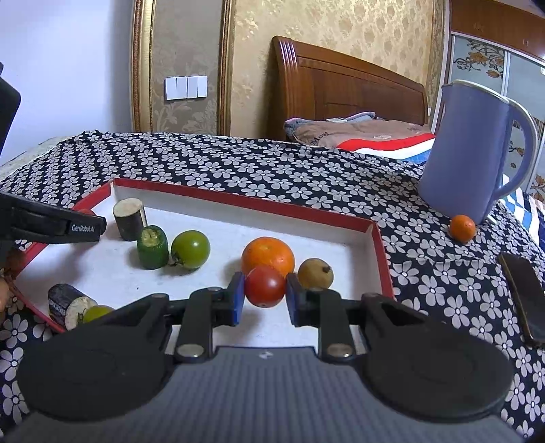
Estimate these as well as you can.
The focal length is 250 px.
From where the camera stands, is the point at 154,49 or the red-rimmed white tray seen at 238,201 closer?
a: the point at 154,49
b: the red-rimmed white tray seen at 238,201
b

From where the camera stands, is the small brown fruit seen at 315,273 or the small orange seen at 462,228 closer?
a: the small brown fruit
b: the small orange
a

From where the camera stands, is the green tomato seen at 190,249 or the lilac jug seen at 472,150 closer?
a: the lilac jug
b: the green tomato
b

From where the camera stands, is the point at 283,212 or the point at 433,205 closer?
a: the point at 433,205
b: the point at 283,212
b

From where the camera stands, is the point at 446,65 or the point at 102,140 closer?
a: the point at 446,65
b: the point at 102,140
b

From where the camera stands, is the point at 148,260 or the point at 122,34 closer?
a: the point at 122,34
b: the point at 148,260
b

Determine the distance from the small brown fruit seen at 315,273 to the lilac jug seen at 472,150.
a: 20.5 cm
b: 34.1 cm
b

